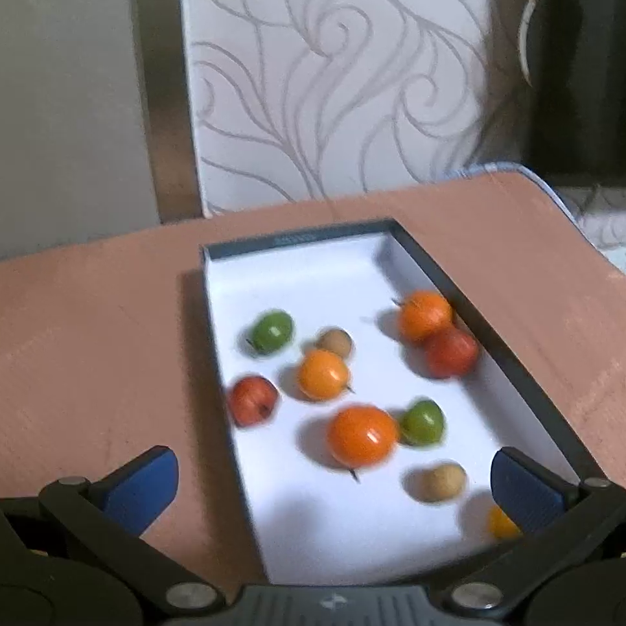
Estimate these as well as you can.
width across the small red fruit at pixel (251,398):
0.031 m
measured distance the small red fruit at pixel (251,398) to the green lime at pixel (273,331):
0.067 m
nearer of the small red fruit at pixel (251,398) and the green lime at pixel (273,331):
The small red fruit
